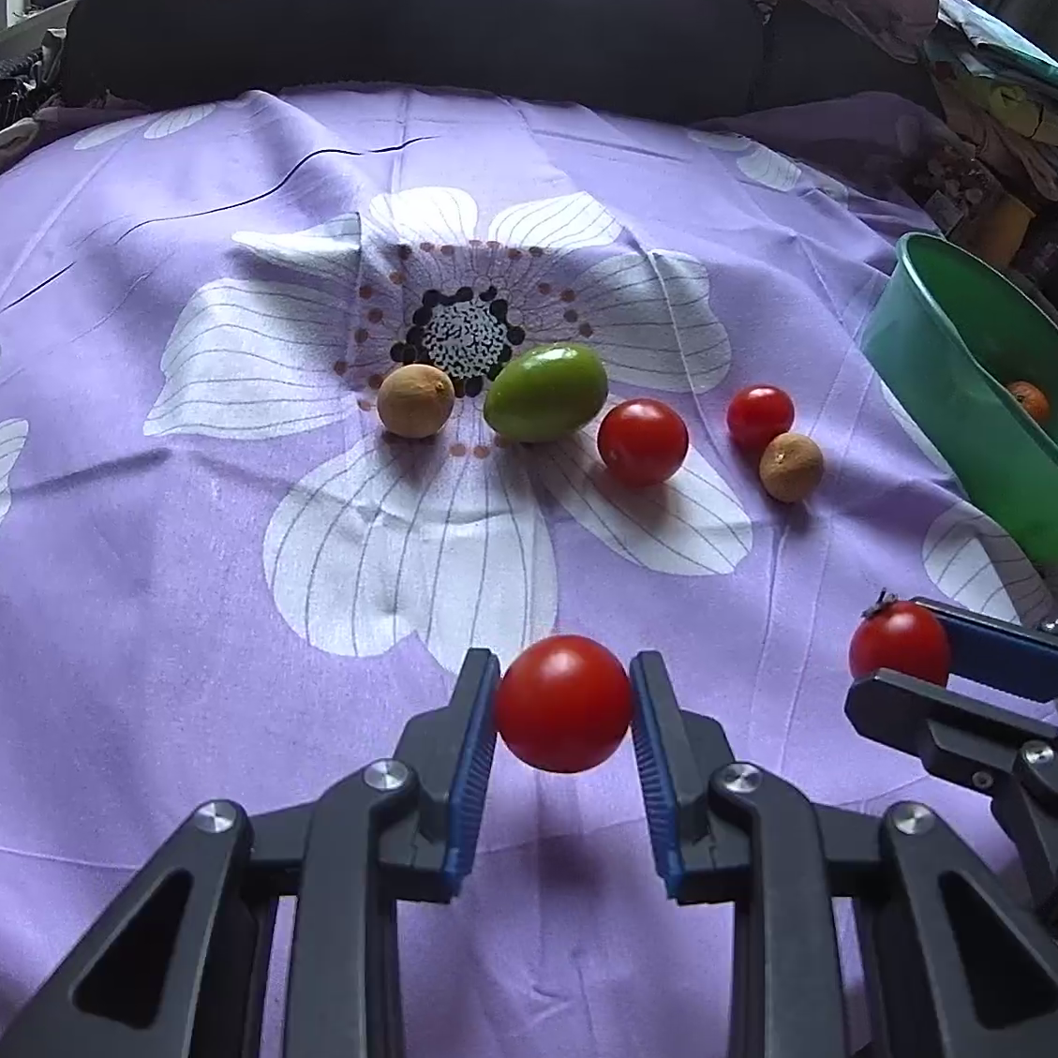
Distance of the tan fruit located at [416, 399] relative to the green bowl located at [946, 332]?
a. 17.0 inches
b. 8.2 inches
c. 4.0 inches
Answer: b. 8.2 inches
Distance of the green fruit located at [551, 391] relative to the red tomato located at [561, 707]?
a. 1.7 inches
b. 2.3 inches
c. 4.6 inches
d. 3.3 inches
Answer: c. 4.6 inches
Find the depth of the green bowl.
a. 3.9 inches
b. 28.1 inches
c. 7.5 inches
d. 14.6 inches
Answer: c. 7.5 inches
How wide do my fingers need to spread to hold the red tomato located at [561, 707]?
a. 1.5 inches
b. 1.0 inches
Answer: b. 1.0 inches
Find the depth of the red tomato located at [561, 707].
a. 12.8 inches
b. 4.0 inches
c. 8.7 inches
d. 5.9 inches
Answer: b. 4.0 inches
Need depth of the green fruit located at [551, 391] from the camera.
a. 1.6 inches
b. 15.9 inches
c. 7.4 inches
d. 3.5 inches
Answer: c. 7.4 inches
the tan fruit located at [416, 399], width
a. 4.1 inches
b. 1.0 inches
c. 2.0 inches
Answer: b. 1.0 inches
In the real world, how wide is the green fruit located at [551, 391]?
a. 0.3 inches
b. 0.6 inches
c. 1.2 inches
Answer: c. 1.2 inches
